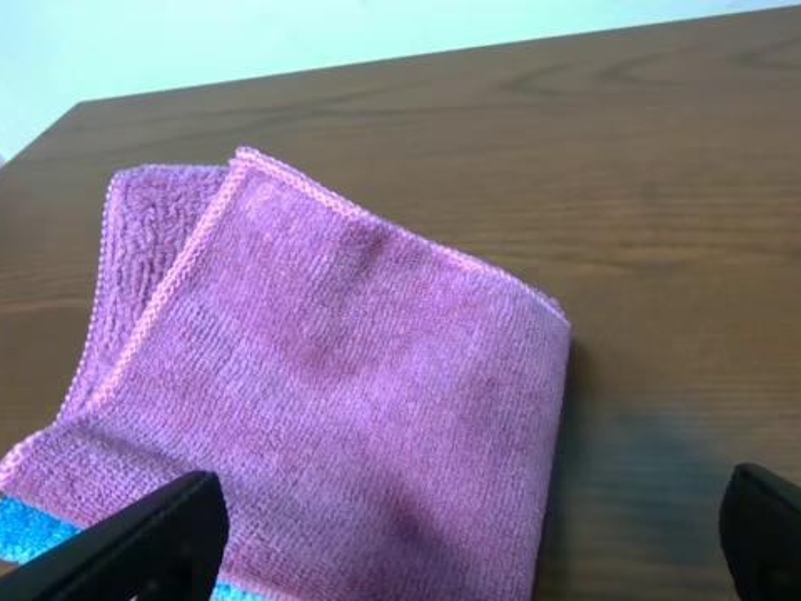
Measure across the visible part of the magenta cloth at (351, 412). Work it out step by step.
Real size ≈ 15.6 cm
Edge pixels: (93, 308), (547, 491)
Size in pixels = √((547 − 93)² + (491 − 308)²) = 489 px
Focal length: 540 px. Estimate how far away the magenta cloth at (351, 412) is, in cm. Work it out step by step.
Distance from the camera = focal length × real size ÷ size in pixels = 540 × 15.6 ÷ 489 = 17.2 cm
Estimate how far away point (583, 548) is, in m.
0.211
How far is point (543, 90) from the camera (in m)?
0.475
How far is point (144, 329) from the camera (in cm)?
16.6
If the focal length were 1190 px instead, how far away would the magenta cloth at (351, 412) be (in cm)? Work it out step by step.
Distance from the camera = focal length × real size ÷ size in pixels = 1190 × 15.6 ÷ 489 = 38.0 cm
